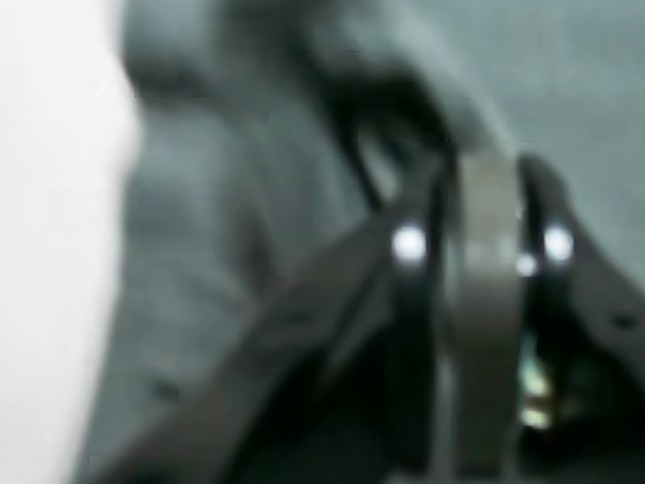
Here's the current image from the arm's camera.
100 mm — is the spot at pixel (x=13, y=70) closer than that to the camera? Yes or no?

No

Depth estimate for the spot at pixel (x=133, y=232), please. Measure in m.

0.201 m

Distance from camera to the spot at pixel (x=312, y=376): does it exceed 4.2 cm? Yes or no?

Yes

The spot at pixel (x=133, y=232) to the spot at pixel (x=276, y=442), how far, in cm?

13.5 cm

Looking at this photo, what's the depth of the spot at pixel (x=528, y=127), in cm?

17.8 cm

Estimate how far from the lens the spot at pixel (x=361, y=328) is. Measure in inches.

3.5 in

